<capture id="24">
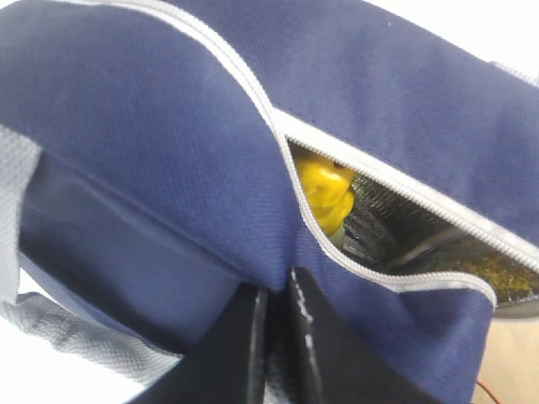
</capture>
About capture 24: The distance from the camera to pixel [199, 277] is 4.2 inches.
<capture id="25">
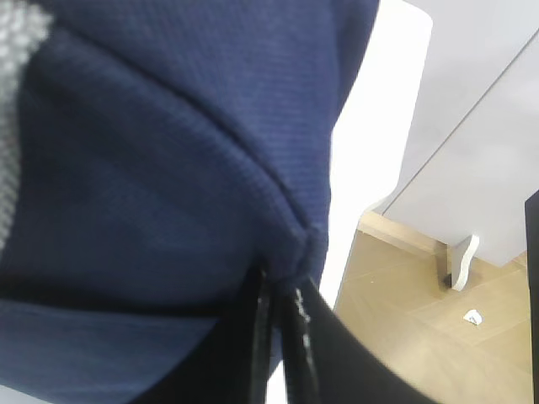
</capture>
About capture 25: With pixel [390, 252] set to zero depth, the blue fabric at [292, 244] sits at -36.8 inches.
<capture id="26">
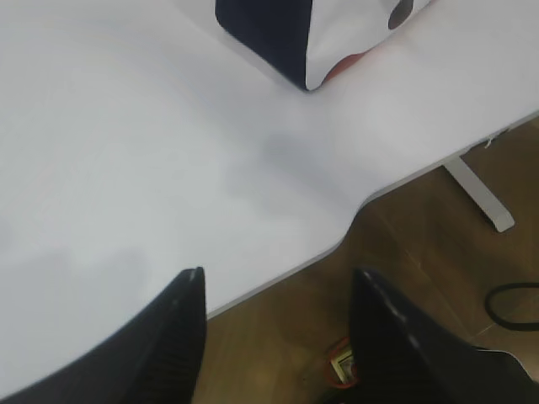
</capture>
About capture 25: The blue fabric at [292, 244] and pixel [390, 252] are 39.1 inches apart.
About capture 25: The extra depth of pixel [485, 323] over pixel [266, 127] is 35.1 inches.
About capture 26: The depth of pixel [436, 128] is 14.8 inches.
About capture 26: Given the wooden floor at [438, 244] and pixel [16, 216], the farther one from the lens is the wooden floor at [438, 244].
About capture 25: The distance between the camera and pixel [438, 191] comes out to 37.5 inches.
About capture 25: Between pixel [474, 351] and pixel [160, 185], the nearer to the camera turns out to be pixel [160, 185].
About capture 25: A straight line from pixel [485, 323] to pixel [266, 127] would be 42.6 inches long.
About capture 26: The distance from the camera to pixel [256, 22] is 14.6 inches.
